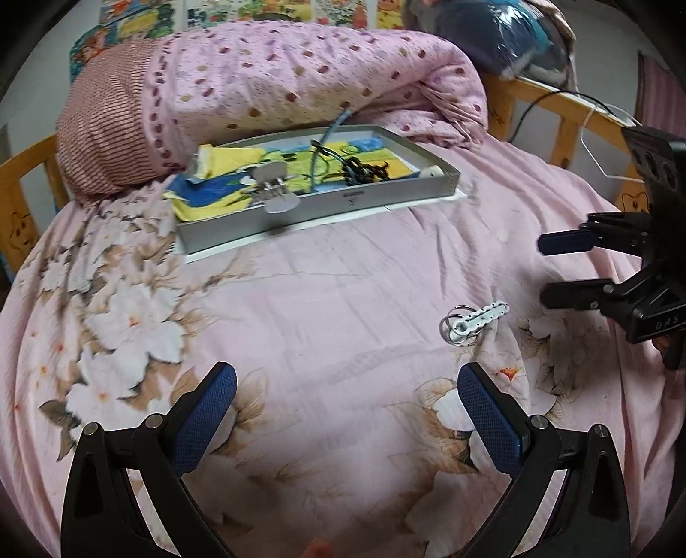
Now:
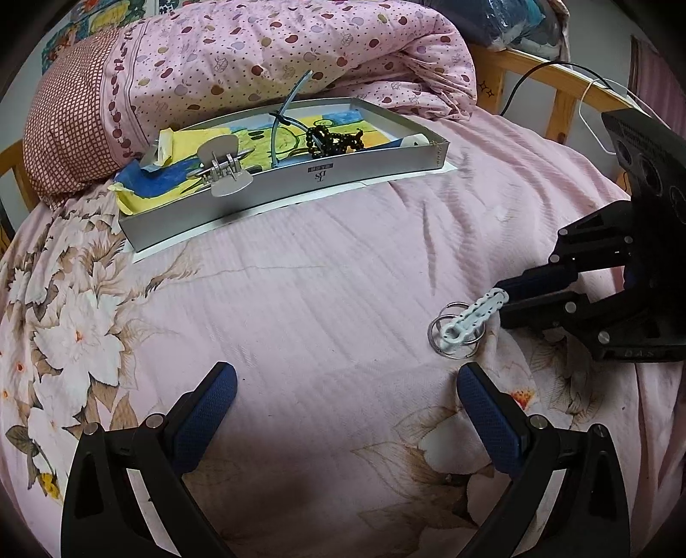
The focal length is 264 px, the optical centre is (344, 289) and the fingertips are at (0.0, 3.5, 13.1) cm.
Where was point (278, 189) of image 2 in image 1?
[317, 210]
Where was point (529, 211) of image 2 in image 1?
[527, 233]
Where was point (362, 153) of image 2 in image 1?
[388, 182]
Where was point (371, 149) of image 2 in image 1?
[395, 179]
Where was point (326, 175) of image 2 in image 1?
[357, 200]
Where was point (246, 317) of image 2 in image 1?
[300, 309]
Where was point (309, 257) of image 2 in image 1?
[347, 267]
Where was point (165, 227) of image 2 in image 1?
[217, 234]
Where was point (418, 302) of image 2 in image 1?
[432, 304]
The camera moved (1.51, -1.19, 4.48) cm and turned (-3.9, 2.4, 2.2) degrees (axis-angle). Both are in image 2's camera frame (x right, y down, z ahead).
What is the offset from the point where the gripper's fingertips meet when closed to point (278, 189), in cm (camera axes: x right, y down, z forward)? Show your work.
Same point in image 1: (317, 210)
Lens distortion: too large to triangulate
Depth by eye ≈ 20.8 cm
Right of the camera ≈ -5.6 cm
Down from the camera ≈ -8.5 cm
From the fingertips = (right, down, depth) - fingertips = (-5.6, -8.5, 20.8) - (0.0, 3.5, 13.1) = (-5.6, -12.0, 7.7) cm
Between the fingers? no
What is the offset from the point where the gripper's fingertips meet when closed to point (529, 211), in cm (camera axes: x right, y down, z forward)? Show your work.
Same point in image 1: (527, 233)
Lens distortion: noticeable, but triangulation still works here
Corrected for the turn = (527, 233) rotated by (3.9, -2.4, -2.2) degrees = (512, 209)
Shift in x = 512 - 529 = -17 px
Pixels from centre = 512 - 344 = 168 px
Depth = (focal length · move right - pixels from centre · move ahead) / shift = (264 · 1.51 - 168 · 4.48) / (-17) = (398.64 - 752.64) / (-17) = -354 / (-17) = 20.8 cm
Right of the camera ≈ 18.6 cm
Down from the camera ≈ -7.8 cm
From the fingertips = (right, down, depth) - fingertips = (18.6, -7.8, 20.8) - (0.0, 3.5, 13.1) = (18.6, -11.3, 7.7) cm
Between the fingers? no
